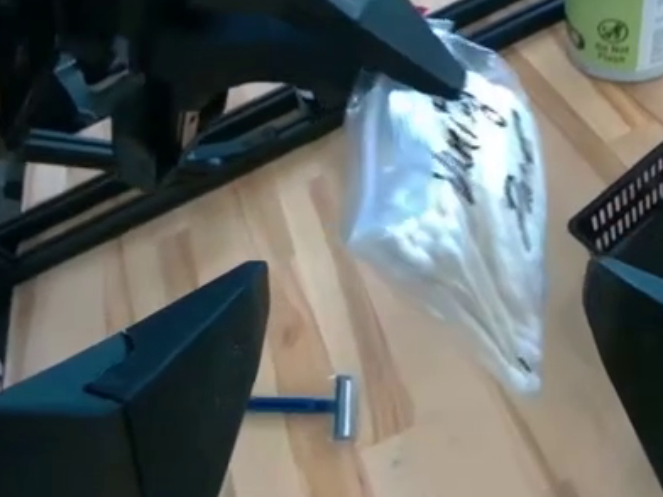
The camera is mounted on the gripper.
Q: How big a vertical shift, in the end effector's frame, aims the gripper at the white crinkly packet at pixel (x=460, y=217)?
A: 0.6 cm up
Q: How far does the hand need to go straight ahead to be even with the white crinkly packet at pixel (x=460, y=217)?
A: ~2.3 cm
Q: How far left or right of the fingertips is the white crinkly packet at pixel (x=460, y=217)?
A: 0.6 cm to the right
